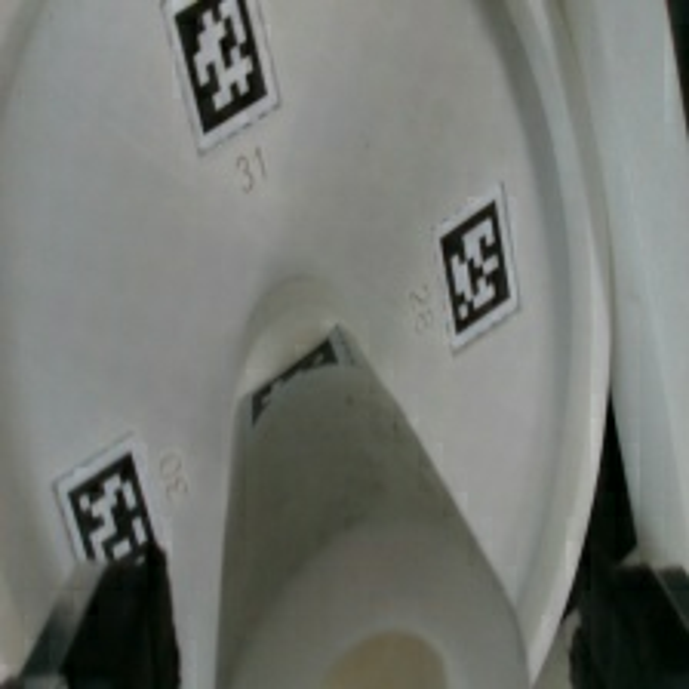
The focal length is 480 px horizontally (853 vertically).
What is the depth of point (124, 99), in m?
0.14
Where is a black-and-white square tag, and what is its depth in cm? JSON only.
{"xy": [219, 47], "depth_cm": 14.1}
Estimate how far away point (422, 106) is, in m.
0.15
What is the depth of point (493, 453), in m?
0.17
